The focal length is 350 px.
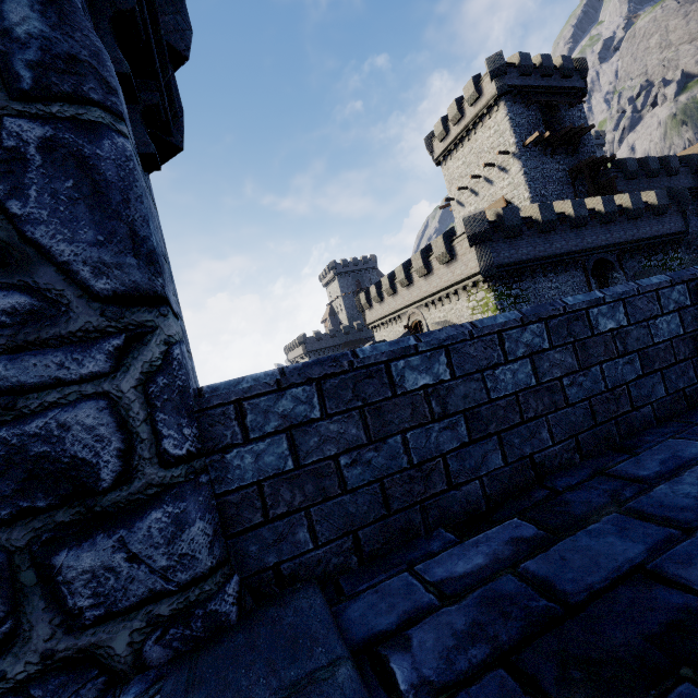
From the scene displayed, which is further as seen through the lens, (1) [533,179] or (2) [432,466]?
(1) [533,179]

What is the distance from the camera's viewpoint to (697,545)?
4.20ft

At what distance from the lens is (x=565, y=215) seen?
2386 centimetres

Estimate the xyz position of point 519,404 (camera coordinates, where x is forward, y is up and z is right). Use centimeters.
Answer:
(207, -33, 101)

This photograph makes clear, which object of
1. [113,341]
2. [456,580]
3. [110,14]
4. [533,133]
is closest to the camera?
[113,341]

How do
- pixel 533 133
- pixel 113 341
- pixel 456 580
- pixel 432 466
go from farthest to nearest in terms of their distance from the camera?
1. pixel 533 133
2. pixel 432 466
3. pixel 456 580
4. pixel 113 341

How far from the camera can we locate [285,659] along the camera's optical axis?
3.85ft

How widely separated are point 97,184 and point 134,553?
1.44 m

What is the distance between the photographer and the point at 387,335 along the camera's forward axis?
3700 centimetres

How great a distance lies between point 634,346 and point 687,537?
1.51 m

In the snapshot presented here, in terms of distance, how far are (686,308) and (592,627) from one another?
106 inches

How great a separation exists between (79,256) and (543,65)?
4251cm

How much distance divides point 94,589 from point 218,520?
448mm

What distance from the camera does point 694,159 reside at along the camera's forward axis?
110 ft

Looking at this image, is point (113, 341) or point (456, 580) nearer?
point (113, 341)

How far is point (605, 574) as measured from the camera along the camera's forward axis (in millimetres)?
1253

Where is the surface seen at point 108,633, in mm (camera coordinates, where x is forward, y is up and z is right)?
(1252, -1019, -863)

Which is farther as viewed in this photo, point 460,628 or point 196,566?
point 196,566

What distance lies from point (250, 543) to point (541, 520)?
4.56 ft

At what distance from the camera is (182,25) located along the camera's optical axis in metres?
5.09

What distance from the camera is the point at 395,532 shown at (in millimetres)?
1747

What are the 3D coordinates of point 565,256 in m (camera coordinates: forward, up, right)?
(23.64, 6.24, 14.66)

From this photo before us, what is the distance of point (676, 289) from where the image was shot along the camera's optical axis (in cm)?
266
